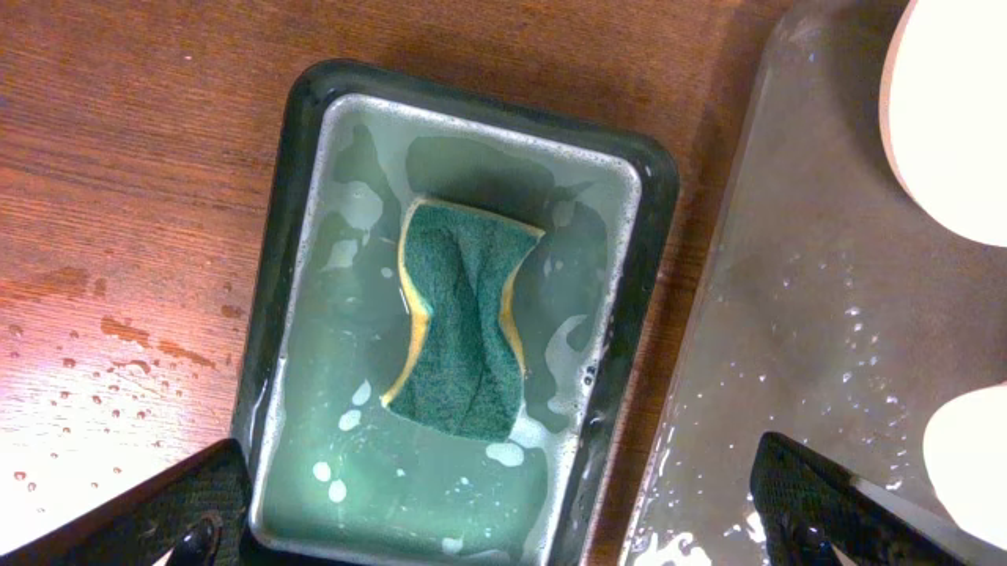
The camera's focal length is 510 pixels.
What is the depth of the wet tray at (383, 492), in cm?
27.2
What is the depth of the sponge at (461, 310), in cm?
26.0
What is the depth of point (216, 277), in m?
0.278
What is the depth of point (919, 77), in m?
0.275
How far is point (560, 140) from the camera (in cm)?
27.4
